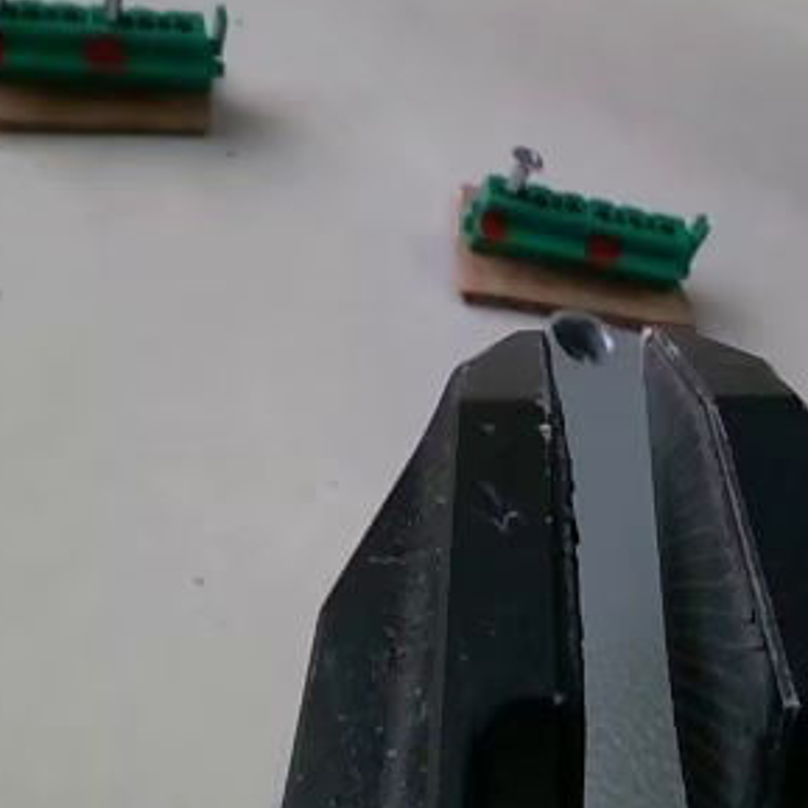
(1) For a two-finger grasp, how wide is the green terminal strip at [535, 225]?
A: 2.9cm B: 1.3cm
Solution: B
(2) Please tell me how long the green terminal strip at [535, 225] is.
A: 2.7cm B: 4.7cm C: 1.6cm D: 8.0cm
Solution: B
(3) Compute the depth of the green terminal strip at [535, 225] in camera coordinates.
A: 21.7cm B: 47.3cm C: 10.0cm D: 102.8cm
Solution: A
